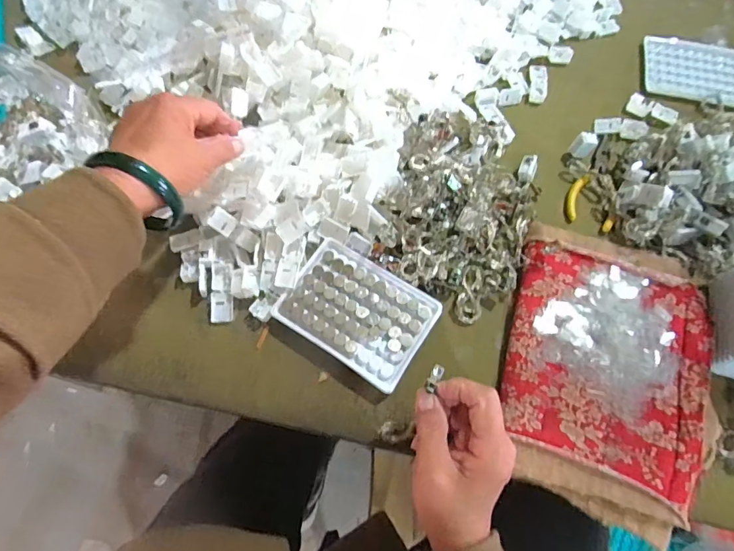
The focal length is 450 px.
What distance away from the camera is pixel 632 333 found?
38.8 cm

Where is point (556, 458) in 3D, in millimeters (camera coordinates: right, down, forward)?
(150, 145, 354)

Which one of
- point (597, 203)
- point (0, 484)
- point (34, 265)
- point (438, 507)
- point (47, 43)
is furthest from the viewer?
point (0, 484)

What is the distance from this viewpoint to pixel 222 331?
0.413m

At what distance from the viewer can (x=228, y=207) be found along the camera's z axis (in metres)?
0.418

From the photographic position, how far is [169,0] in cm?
52.0

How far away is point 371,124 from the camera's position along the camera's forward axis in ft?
1.475

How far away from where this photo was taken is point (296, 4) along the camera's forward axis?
0.488 m

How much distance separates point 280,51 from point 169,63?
0.440ft

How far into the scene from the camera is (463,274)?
42.5 centimetres

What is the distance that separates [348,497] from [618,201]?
2.627ft

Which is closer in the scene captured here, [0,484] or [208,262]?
[208,262]

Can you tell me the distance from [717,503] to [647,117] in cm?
40.0

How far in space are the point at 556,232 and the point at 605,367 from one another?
0.435ft

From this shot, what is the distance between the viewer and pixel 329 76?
0.465m

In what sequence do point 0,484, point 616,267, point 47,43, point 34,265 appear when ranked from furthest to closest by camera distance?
point 0,484
point 47,43
point 616,267
point 34,265

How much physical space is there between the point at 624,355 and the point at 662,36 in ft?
1.440

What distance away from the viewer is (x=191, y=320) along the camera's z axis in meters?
0.417

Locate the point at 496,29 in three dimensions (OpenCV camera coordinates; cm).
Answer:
(15.9, -30.1, 55.0)

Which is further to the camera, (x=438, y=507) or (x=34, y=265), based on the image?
(x=438, y=507)

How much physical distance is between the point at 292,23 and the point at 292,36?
0.014 meters

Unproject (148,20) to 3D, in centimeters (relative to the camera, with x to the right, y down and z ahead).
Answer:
(-25.4, -29.7, 52.0)

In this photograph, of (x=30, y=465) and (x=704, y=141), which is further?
(x=30, y=465)
